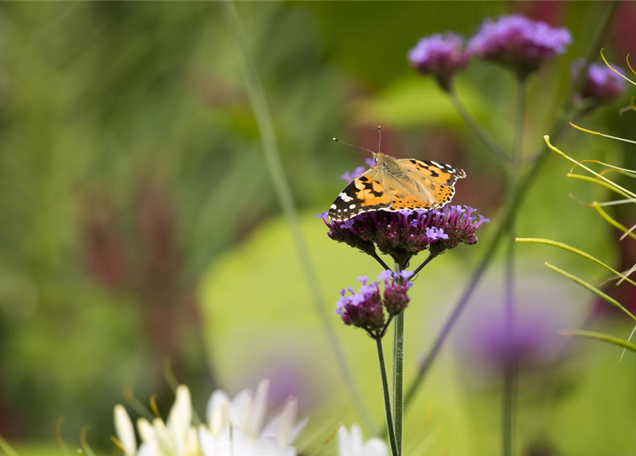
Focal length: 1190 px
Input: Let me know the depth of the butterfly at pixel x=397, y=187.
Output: 40.4 centimetres.
